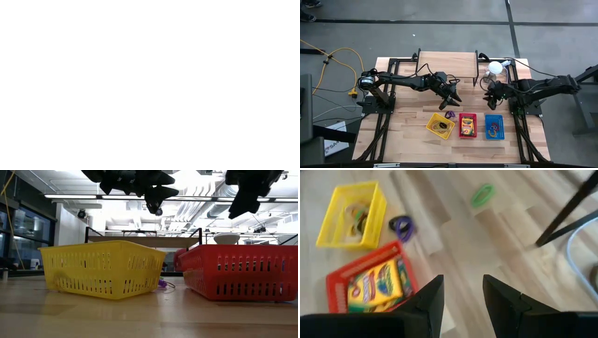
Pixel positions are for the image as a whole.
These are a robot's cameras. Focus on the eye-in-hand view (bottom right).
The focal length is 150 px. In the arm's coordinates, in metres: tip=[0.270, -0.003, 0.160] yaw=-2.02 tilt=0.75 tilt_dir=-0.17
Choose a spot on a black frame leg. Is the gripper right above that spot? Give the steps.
Black frame leg: pixel (565, 214)
Spot straight below the gripper: (482, 298)
Offset right in the image: about 0.111 m
Offset up in the image: about 0.088 m
Image right, in the arm's axes = (cos(yaw), sin(yaw)) = (cos(-2.02), sin(-2.02)) = (-0.434, -0.901)
Image up, in the arm's axes = (-sin(yaw), cos(yaw)) = (0.901, -0.434)
Move = offset right * image right + offset up * image up = 0.111 * (-0.434, -0.901) + 0.088 * (0.901, -0.434) = (0.031, -0.138) m
New position = tip + move = (0.270, -0.003) + (0.031, -0.138) = (0.301, -0.141) m
Distance to move = sqrt(0.031^2 + (-0.138)^2) = 0.141 m
Lined up (within 0.02 m)? 0.141 >= 0.02, so no
